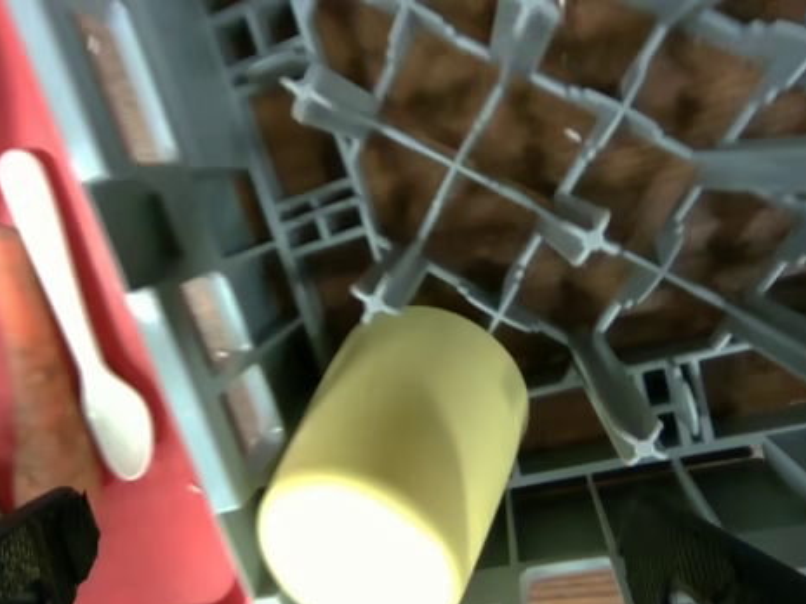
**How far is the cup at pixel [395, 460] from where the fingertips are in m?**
Around 0.045 meters.

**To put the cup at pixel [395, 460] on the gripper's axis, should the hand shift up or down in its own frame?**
Down.

